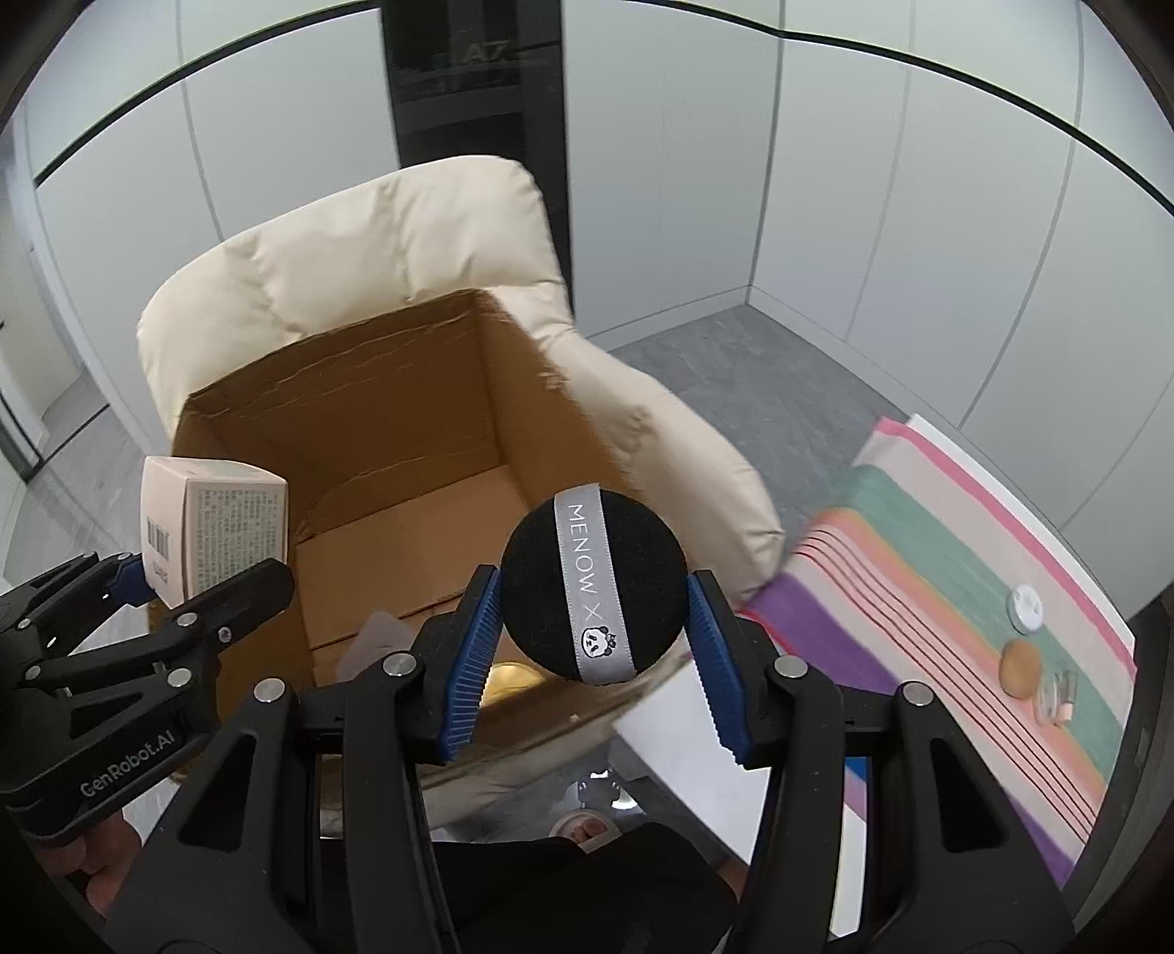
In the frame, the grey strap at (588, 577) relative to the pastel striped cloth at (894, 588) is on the left.
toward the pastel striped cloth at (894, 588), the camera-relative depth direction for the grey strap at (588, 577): farther
